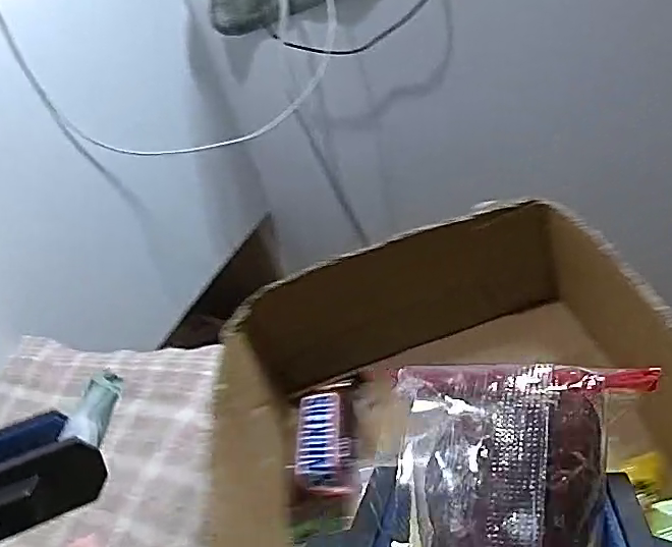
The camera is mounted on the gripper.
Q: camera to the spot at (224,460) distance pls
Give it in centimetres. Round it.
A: 23 cm
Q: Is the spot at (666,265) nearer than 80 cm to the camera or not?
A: yes
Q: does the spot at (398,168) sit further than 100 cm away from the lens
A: no
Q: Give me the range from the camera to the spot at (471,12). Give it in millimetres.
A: 574 mm
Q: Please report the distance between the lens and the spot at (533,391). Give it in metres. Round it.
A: 0.11 m
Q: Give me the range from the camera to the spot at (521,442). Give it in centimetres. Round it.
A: 10 cm
